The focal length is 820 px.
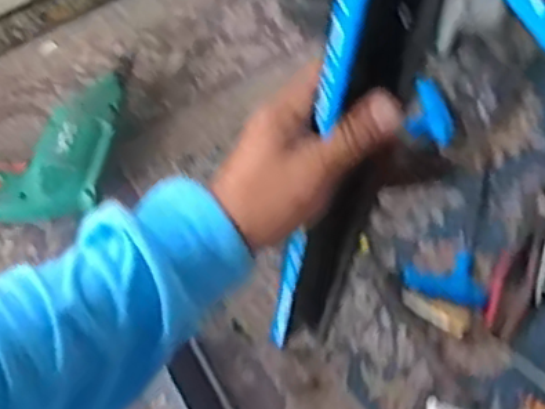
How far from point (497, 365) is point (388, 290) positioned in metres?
0.124

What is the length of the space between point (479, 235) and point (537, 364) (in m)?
0.145

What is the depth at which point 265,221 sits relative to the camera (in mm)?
469

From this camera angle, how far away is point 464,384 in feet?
2.666

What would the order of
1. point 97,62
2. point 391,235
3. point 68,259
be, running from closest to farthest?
point 68,259 < point 391,235 < point 97,62

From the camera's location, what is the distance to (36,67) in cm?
96.5

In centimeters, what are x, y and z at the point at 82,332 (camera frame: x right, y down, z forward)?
(-10.8, 7.2, 45.3)

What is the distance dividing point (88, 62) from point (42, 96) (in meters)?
0.073

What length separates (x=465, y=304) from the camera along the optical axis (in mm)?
845

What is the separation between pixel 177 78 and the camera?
96.8 centimetres

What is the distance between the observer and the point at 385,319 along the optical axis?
845mm

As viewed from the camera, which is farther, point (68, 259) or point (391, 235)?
point (391, 235)

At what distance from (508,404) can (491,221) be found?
19.8 cm

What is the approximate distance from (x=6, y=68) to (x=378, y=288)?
49.8 centimetres

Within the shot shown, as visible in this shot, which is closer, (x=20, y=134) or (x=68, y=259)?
(x=68, y=259)

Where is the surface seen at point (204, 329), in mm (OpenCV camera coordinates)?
(-67, 121, 792)

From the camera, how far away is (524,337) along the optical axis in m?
0.837

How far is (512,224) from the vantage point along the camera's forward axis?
2.979 feet

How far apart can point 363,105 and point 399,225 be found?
0.454 meters

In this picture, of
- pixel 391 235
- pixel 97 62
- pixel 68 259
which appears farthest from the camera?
pixel 97 62

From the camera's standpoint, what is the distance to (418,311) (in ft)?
2.773

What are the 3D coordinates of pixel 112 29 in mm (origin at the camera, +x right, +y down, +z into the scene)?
(-199, -215, 1005)
